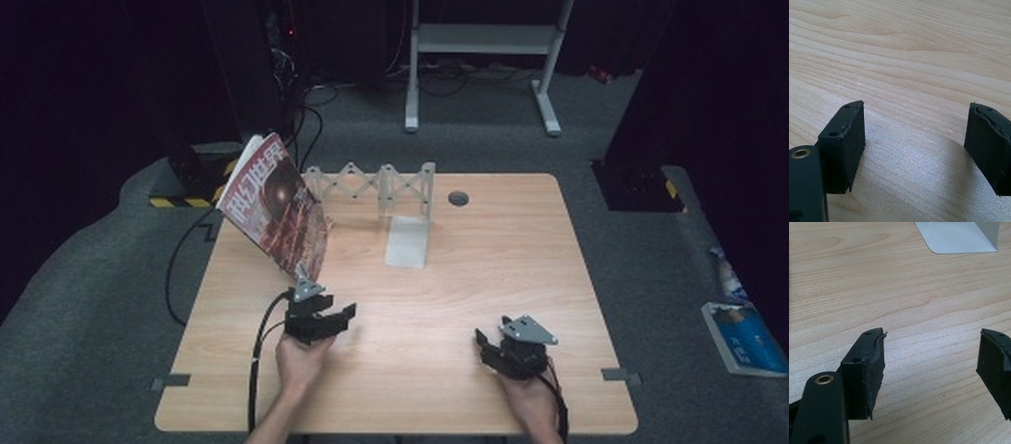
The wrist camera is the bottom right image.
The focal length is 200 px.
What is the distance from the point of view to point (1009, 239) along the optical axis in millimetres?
250

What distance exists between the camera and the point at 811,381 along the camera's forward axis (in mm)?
68

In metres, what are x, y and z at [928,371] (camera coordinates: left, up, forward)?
(-0.019, -0.026, 0.133)

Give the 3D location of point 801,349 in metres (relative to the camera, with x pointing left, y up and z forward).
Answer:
(0.061, -0.010, 0.128)

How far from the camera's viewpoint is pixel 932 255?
0.203 metres

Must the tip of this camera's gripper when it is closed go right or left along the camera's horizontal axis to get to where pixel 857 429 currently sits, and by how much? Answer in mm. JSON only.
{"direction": "left", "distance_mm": 40}

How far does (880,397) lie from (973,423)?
0.058 m

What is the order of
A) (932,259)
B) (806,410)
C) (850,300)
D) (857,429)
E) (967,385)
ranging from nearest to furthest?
(806,410) < (857,429) < (967,385) < (850,300) < (932,259)

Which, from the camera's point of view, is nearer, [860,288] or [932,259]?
[860,288]

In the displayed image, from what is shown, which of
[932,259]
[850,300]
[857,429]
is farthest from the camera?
[932,259]

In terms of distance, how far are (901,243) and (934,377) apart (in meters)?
0.143

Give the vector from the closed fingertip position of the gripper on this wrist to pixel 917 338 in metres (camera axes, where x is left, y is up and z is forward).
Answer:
(0.003, 0.004, 0.033)

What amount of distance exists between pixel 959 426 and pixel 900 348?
0.061 meters

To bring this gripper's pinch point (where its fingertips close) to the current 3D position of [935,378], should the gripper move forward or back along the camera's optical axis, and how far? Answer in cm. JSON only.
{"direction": "forward", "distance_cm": 1.8}

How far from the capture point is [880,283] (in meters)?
0.169

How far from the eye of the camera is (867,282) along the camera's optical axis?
0.168 m

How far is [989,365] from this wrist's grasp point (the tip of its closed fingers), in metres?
0.035

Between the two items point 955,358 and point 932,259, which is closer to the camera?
point 955,358

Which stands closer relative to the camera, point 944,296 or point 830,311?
point 830,311

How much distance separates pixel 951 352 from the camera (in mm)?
144

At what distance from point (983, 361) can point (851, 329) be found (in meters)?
0.089

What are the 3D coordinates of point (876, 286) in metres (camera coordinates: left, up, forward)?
(0.019, 0.039, 0.167)

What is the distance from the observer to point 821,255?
176 millimetres

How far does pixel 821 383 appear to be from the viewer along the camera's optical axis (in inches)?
2.63

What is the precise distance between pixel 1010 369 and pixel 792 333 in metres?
0.127

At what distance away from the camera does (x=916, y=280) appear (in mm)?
178
